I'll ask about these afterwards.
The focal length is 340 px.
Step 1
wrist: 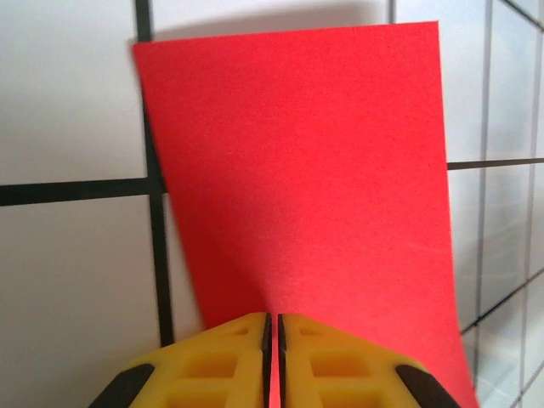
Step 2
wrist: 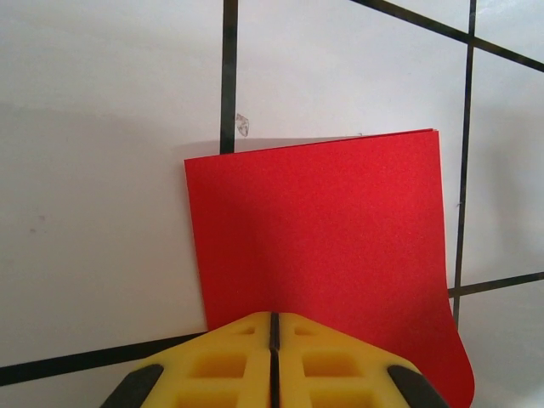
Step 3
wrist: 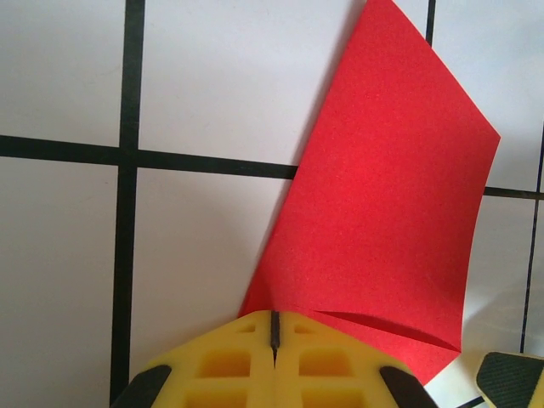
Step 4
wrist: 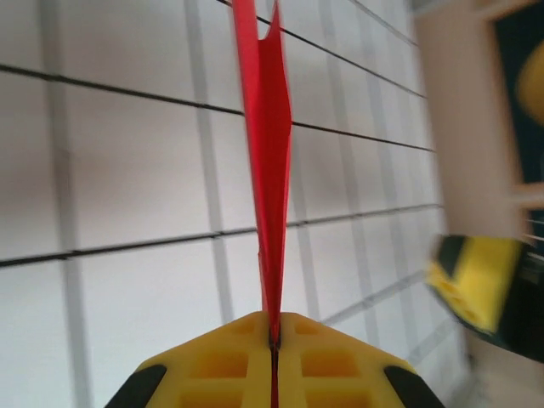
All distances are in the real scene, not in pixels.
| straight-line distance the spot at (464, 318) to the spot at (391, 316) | 238 millimetres |
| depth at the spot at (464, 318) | 202 millimetres |
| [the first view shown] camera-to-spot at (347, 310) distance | 112 millimetres |
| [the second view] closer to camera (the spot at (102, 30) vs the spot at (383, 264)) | The spot at (102, 30) |
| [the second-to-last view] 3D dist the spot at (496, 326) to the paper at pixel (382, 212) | 104 millimetres |
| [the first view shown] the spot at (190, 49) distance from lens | 80 millimetres |
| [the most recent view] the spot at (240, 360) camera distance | 70 millimetres |
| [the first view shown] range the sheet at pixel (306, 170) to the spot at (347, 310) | 50 millimetres |
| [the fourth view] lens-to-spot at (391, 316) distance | 426 millimetres |
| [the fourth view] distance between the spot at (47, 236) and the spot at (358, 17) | 477 millimetres |
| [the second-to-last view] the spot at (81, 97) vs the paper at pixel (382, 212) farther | The paper at pixel (382, 212) |
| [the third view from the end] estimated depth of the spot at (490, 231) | 144 millimetres |
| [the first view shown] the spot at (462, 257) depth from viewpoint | 193 millimetres |
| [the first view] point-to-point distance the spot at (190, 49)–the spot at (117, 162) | 32 millimetres |
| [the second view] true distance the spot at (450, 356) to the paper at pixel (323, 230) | 86 millimetres |
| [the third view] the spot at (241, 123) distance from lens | 88 millimetres |
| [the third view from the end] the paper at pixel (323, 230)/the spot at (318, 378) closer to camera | The spot at (318, 378) |
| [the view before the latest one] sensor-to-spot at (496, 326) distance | 164 millimetres |
